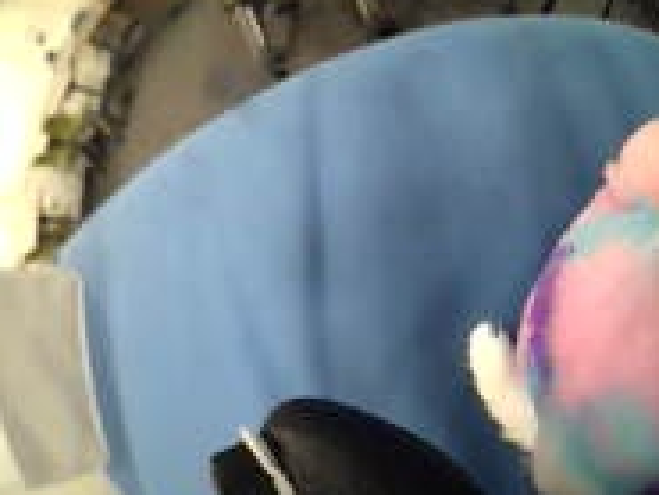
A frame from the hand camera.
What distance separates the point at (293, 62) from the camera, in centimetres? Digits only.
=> 104.7
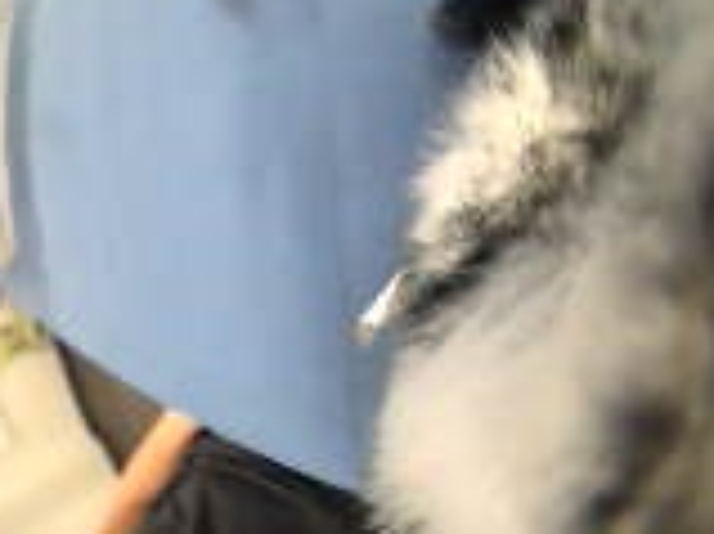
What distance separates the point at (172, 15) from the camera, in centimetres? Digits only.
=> 8.4
